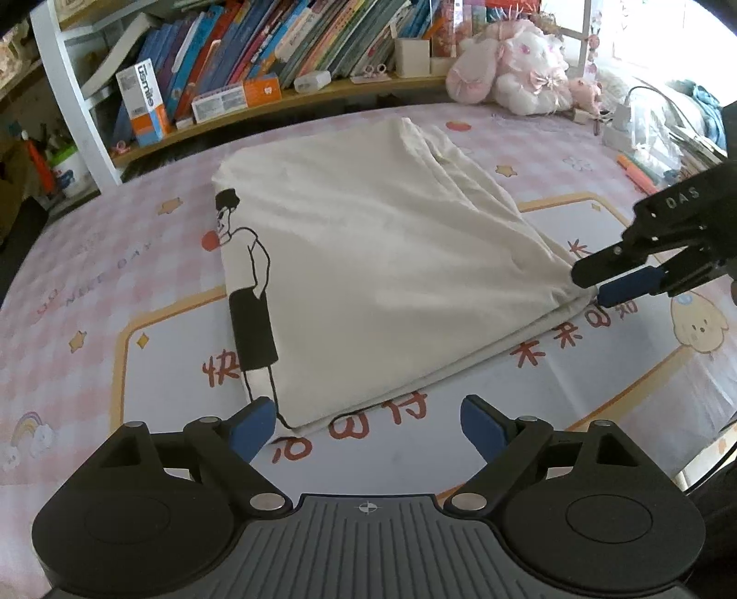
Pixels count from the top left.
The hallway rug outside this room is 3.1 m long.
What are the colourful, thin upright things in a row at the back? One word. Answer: Books
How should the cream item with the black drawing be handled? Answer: Pinch an edge gently, avoid creasing
what depth is the point at column 531, row 247 at
Tell me briefly. Answer: Close to 23.3 cm.
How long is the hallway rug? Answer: The hallway rug is 3.1 m long.
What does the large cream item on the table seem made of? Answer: Soft fabric
quick q: the bookshelf at column 295, row 99 farther from cam than the pink checked tablecloth at column 92, row 257? True or false? Answer: True.
How much farther away does the point at column 236, row 62 sit than the point at column 132, row 258? Answer in a sentence. Answer: It's 11.8 cm farther away.
depth from camera for the point at column 158, row 152
Tell me briefly. Answer: Roughly 48.8 cm from the viewpoint.
